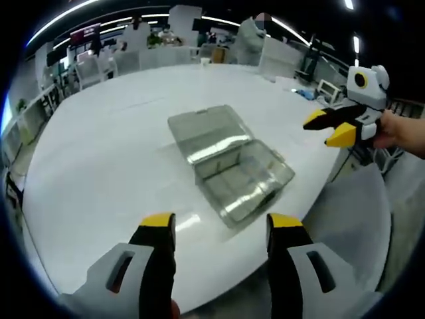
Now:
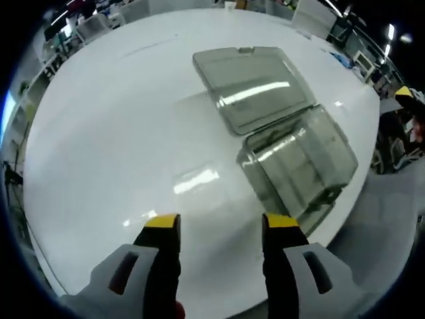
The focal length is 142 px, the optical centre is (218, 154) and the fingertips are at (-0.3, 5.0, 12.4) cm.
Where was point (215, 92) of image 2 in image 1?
[180, 144]
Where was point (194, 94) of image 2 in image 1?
[168, 144]
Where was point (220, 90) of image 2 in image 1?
[184, 142]
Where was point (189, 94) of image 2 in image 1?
[164, 144]
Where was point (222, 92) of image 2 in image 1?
[186, 143]
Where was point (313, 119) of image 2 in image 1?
[252, 151]
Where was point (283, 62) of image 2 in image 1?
[231, 115]
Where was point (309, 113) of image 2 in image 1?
[248, 147]
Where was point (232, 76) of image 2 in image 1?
[191, 131]
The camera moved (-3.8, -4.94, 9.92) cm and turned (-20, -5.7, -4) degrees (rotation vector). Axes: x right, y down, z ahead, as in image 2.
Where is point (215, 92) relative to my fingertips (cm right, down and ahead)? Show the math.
Match in image 1: (180, 144)
Lens distortion: too large to triangulate
Estimated depth ~ 14.1 cm
Right of the camera ~ -0.3 cm
Down from the camera ~ -6.7 cm
From the fingertips = (right, down, depth) - fingertips = (-0.3, -6.7, 14.1) - (-0.3, 5.0, 12.4) = (0.0, -11.7, 1.7) cm
Between the fingers? no
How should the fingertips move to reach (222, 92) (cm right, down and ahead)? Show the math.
Match in image 1: (186, 143)
Lens distortion: too large to triangulate
Estimated depth ~ 14.9 cm
Right of the camera ~ 0.5 cm
Down from the camera ~ -7.1 cm
From the fingertips = (right, down, depth) - fingertips = (0.5, -7.1, 14.9) - (-0.3, 5.0, 12.4) = (0.8, -12.1, 2.5) cm
Between the fingers? no
